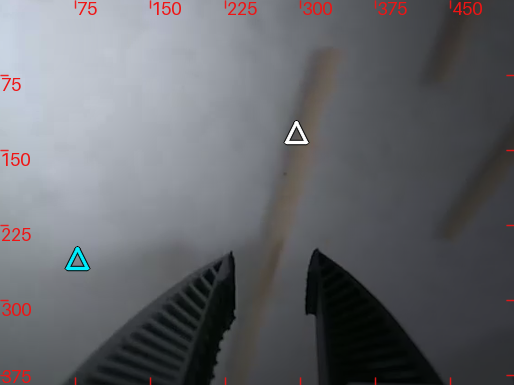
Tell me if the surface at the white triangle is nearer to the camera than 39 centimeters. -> yep
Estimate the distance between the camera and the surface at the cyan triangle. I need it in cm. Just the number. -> 17.4
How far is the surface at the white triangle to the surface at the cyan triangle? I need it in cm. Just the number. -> 10.5
